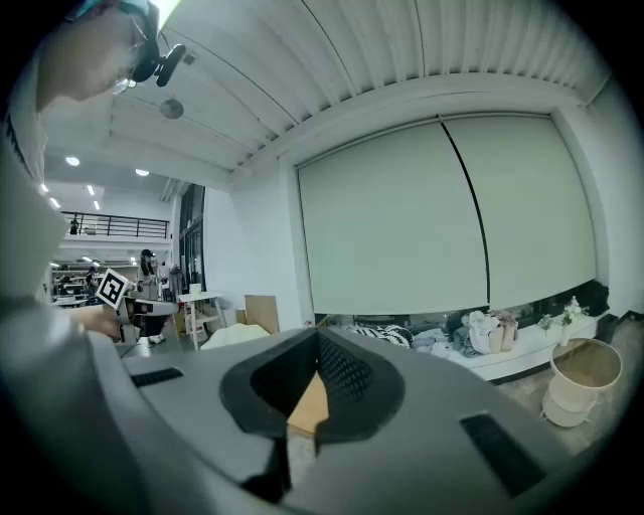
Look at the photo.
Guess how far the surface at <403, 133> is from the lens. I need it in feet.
about 4.0 feet
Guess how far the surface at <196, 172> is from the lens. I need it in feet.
about 5.4 feet
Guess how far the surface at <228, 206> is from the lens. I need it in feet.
about 7.5 feet
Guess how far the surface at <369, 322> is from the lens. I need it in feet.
about 6.8 feet
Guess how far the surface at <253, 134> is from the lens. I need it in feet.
about 4.8 feet
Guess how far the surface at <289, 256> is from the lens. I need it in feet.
about 5.4 feet
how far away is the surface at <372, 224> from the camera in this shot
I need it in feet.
about 4.7 feet
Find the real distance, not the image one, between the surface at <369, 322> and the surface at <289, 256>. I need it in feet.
about 4.9 feet
